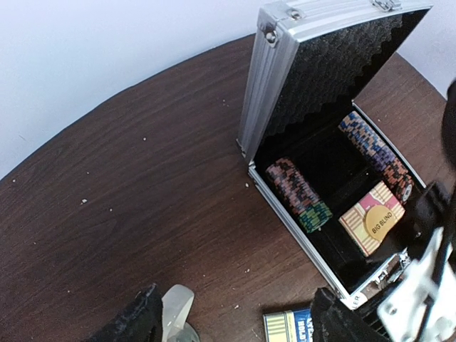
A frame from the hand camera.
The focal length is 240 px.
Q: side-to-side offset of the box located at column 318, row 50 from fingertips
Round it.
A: 6 cm to the right, more or less.
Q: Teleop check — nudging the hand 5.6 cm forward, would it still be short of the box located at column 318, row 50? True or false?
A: true
